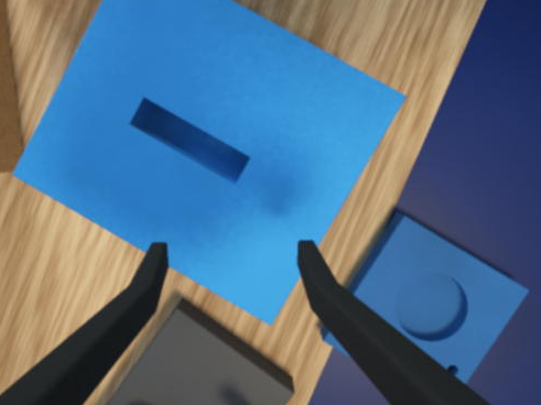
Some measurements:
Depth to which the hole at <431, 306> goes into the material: 0.6 centimeters
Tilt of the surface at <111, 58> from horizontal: 0°
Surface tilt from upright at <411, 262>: 90°
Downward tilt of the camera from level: 83°
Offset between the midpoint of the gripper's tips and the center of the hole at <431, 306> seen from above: 11.2 centimeters
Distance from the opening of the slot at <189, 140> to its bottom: 1.7 centimeters
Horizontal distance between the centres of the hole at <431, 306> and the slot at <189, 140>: 15.0 centimeters
